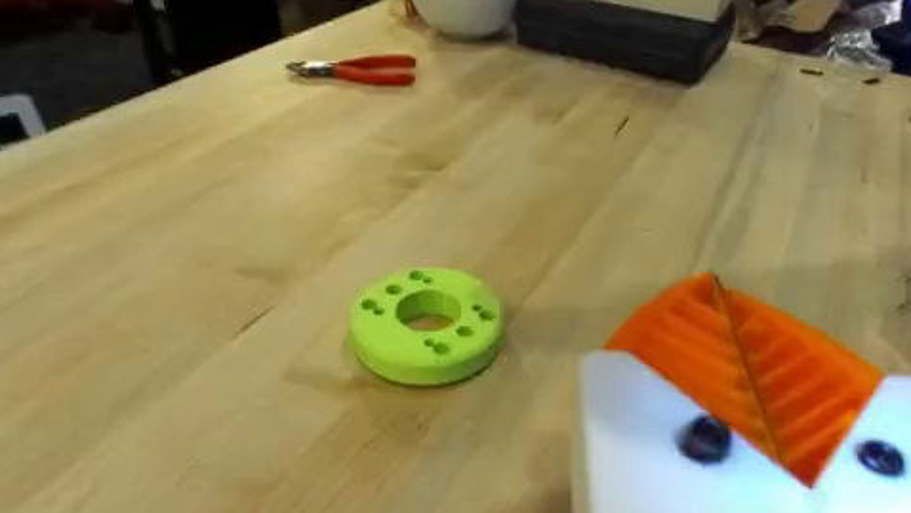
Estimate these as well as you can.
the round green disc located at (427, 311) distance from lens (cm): 41.9
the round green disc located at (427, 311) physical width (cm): 8.5
